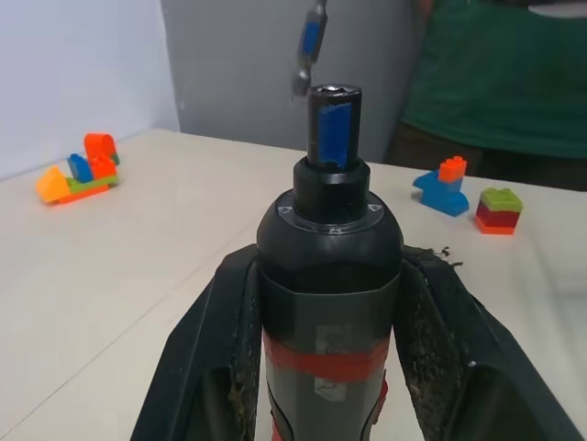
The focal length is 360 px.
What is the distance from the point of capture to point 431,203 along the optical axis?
42.6cm

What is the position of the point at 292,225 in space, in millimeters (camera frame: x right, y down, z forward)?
(0, 1, 76)

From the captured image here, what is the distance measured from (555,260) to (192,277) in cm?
33.5

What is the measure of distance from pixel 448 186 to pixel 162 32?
25.19 inches

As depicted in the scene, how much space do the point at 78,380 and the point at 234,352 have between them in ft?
0.72

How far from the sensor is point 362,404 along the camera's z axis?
0.301 feet

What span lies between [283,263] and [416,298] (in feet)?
0.09

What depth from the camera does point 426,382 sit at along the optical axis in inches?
2.80

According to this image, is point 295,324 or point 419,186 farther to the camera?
point 419,186

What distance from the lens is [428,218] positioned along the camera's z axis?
0.41 metres

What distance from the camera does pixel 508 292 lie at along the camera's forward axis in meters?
0.30

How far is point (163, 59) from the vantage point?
0.74 meters

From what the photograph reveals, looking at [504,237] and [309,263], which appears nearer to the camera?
[309,263]

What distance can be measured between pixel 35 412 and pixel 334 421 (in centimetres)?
20.6

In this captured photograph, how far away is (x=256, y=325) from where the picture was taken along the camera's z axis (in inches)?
3.01

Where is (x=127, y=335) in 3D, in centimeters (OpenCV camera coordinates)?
(-12.0, 8.1, 25.7)

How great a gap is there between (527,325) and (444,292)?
0.25 meters

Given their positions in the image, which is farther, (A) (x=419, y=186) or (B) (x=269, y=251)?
(A) (x=419, y=186)

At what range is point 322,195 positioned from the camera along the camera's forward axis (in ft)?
0.24

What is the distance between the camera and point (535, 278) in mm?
314

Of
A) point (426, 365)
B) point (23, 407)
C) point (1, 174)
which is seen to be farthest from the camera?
point (1, 174)

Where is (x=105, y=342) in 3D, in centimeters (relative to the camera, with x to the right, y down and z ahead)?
(-13.2, 8.4, 25.2)

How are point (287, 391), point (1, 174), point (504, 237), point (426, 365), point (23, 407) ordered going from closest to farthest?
point (426, 365) → point (287, 391) → point (23, 407) → point (504, 237) → point (1, 174)
